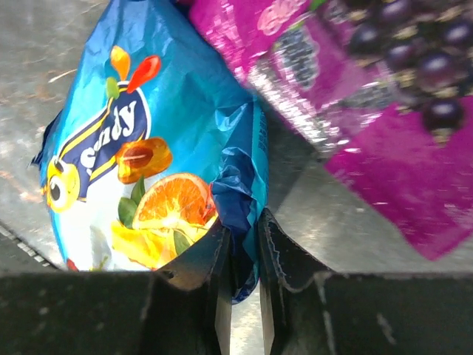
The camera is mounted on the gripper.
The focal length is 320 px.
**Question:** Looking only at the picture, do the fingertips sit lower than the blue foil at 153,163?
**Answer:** Yes.

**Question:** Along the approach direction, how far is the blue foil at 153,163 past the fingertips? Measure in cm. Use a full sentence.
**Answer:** Depth-wise, along the approach, the blue foil at 153,163 lies in front of the fingers by 1.3 cm.

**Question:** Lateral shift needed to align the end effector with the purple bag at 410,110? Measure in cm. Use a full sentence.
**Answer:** I need to move sideways to line up with the purple bag at 410,110, and the move is 6.0 cm right.

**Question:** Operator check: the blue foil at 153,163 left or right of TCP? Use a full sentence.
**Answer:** With the gripper as reference, the blue foil at 153,163 sits to the left.

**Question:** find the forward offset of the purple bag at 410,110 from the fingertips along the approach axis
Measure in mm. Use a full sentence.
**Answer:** The forward distance from the fingertips along the approach axis to the purple bag at 410,110 is 11 mm.

